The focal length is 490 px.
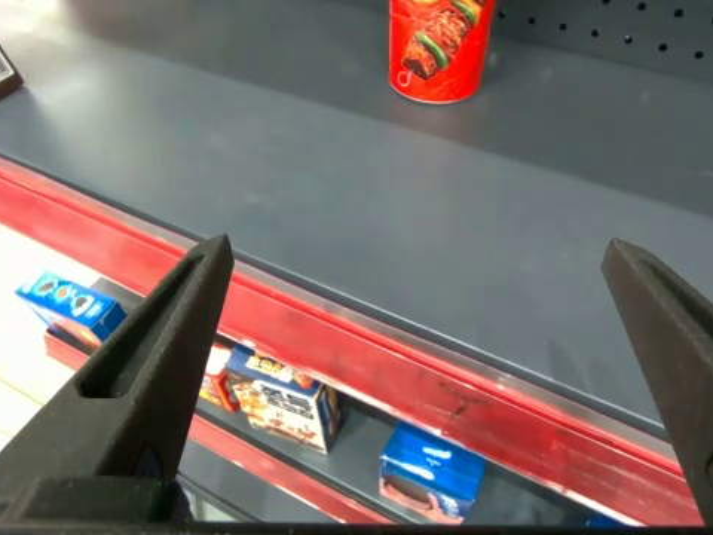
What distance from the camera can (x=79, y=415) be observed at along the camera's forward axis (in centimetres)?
7.5

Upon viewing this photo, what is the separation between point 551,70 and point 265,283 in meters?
0.255

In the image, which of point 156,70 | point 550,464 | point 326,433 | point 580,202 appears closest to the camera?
point 550,464

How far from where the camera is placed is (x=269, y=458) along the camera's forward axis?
54.1 cm

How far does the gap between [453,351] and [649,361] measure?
114 mm

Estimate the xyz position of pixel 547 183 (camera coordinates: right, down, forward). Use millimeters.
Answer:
(109, -47, 269)

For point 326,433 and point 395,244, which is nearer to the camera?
point 395,244

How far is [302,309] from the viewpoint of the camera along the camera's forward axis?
230 millimetres

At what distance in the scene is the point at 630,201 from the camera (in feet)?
0.853

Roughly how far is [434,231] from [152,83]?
225 millimetres

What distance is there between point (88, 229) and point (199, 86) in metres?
0.120

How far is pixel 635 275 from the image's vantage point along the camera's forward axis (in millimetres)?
105

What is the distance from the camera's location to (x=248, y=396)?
0.485 m

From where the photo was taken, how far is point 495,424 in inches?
7.94

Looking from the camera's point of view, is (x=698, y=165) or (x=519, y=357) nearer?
(x=519, y=357)

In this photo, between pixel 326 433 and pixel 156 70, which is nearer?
pixel 156 70

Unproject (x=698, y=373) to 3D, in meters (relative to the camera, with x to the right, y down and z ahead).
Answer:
(0.061, 0.019, 0.083)

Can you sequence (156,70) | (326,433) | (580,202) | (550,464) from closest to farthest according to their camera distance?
(550,464)
(580,202)
(156,70)
(326,433)

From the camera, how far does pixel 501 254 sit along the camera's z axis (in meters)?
0.239

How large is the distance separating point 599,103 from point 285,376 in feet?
1.100

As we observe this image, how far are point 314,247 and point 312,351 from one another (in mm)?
51

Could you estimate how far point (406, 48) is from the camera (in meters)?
0.303

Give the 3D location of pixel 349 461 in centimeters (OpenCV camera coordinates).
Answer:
(-0.6, 20.5, 51.2)
